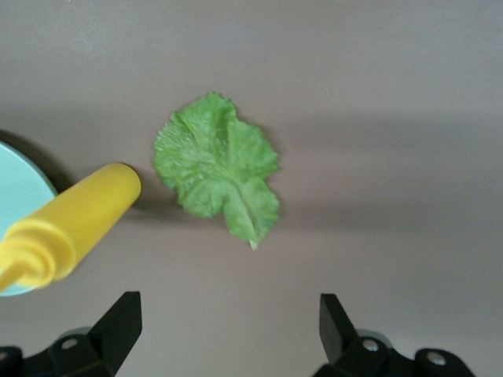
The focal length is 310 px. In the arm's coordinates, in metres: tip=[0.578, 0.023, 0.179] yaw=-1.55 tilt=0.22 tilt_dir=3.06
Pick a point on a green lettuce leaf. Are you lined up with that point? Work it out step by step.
Green lettuce leaf: pixel (214, 157)
Going straight down, the gripper lands at: (244, 196)
Offset right in the image ≈ -0.029 m
Offset up in the image ≈ 0.041 m
Image right, in the arm's axes = (cos(yaw), sin(yaw)) = (cos(-1.55), sin(-1.55)) = (0.021, -1.000)
Image up, in the arm's axes = (-sin(yaw), cos(yaw)) = (1.000, 0.021)
Move = offset right · image right + offset up · image up = -0.029 · (0.021, -1.000) + 0.041 · (1.000, 0.021) = (0.040, 0.030) m
Target = tip + move = (0.578, 0.023) + (0.040, 0.030) = (0.618, 0.053) m
Distance to move = √(0.040² + 0.030²) = 0.050 m
Lined up (within 0.02 m)? 0.050 ≥ 0.02, so no
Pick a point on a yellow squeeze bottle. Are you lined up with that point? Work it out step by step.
Yellow squeeze bottle: pixel (42, 247)
Going straight down, the gripper lands at: (244, 196)
Offset right in the image ≈ -0.119 m
Offset up in the image ≈ 0.017 m (measured parallel to the ground, though from here the point appears below the landing spot)
Image right, in the arm's axes = (cos(yaw), sin(yaw)) = (cos(-1.55), sin(-1.55)) = (0.021, -1.000)
Image up, in the arm's axes = (-sin(yaw), cos(yaw)) = (1.000, 0.021)
Move = offset right · image right + offset up · image up = -0.119 · (0.021, -1.000) + 0.017 · (1.000, 0.021) = (0.015, 0.119) m
Target = tip + move = (0.578, 0.023) + (0.015, 0.119) = (0.593, 0.142) m
Distance to move = √(0.015² + 0.119²) = 0.120 m
Lined up (within 0.02 m)? 0.120 ≥ 0.02, so no
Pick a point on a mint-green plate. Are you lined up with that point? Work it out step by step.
Mint-green plate: pixel (27, 188)
Going straight down, the gripper lands at: (244, 196)
Offset right in the image ≈ -0.234 m
Offset up in the image ≈ 0.008 m
Image right, in the arm's axes = (cos(yaw), sin(yaw)) = (cos(-1.55), sin(-1.55)) = (0.021, -1.000)
Image up, in the arm's axes = (-sin(yaw), cos(yaw)) = (1.000, 0.021)
Move = offset right · image right + offset up · image up = -0.234 · (0.021, -1.000) + 0.008 · (1.000, 0.021) = (0.003, 0.234) m
Target = tip + move = (0.578, 0.023) + (0.003, 0.234) = (0.581, 0.257) m
Distance to move = √(0.003² + 0.234²) = 0.234 m
Lined up (within 0.02 m)? 0.234 ≥ 0.02, so no
